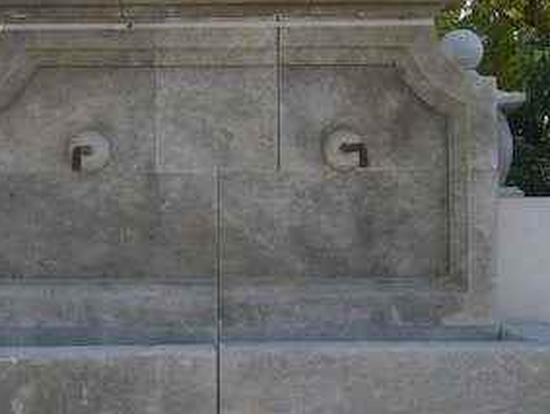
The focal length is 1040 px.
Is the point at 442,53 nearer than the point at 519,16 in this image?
Yes

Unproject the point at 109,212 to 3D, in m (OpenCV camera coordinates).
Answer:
(-0.64, 0.02, 4.01)

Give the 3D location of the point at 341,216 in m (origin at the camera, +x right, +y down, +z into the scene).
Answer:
(0.25, 0.04, 4.07)

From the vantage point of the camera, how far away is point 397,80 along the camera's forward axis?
4.08 meters

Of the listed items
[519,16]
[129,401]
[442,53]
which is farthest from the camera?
[519,16]

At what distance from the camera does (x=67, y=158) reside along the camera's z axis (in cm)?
400

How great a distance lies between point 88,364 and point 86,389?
0.27ft

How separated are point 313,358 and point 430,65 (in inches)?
49.9

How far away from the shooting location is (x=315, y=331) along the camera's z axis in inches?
158

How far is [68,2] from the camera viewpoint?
3890mm

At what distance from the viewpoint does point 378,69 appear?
161 inches

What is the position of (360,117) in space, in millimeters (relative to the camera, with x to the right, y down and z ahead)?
(332, -349, 4070)

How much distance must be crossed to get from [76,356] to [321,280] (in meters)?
1.07

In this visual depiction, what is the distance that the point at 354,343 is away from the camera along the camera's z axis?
3.68 meters

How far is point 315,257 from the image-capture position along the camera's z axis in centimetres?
405

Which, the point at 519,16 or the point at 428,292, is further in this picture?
the point at 519,16

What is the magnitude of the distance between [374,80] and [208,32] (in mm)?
673

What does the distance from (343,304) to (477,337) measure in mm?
533

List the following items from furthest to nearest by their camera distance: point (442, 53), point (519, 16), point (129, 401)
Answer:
point (519, 16), point (442, 53), point (129, 401)

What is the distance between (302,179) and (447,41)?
1364 millimetres

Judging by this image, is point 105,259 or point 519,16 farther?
point 519,16

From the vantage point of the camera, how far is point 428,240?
4109 mm

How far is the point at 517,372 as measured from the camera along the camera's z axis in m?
3.55
